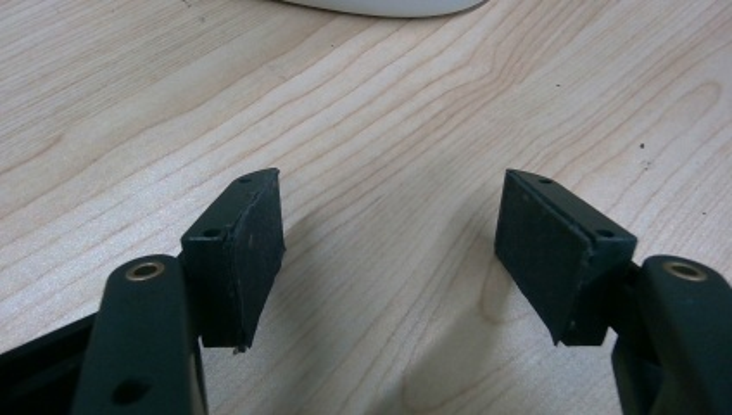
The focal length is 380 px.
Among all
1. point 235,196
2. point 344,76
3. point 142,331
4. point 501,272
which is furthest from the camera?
point 344,76

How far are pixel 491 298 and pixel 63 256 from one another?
0.398ft

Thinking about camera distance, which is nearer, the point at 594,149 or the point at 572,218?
the point at 572,218

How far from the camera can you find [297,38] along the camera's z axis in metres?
0.144

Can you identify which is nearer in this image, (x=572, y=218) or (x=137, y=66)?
(x=572, y=218)

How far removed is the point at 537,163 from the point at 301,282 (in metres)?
0.083

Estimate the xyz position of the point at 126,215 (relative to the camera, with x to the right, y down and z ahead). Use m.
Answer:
(-0.072, 0.002, 0.112)

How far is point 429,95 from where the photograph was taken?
13.2cm

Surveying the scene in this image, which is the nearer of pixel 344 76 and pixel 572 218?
pixel 572 218

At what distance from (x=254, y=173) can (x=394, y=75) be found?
7.0 centimetres

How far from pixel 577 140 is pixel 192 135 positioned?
0.129 m

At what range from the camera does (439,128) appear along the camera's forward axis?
12.6cm

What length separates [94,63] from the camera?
0.138 metres

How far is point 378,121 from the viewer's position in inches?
5.01

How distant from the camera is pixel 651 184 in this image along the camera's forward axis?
11.7cm

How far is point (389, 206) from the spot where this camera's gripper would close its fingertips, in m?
0.004

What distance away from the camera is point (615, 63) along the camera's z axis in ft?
0.460

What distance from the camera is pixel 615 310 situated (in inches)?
2.42

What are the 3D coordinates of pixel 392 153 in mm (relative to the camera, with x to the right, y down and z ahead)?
(9, -18, 122)

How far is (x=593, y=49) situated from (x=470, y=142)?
6.9 cm

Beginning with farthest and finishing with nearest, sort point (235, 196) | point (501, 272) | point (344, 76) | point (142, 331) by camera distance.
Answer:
1. point (344, 76)
2. point (501, 272)
3. point (235, 196)
4. point (142, 331)

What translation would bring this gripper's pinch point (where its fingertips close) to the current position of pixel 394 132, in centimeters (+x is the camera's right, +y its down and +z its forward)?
(0.0, -2.7, 1.4)

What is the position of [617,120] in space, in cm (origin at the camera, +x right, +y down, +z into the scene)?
(8.7, -3.0, 12.8)

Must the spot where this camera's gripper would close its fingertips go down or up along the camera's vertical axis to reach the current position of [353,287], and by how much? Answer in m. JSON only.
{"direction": "down", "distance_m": 0.020}

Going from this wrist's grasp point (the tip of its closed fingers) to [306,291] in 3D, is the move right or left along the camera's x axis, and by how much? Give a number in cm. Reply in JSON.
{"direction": "left", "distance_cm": 2.6}

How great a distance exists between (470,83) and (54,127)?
14.4cm

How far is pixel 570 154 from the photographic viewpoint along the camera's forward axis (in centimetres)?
12.2
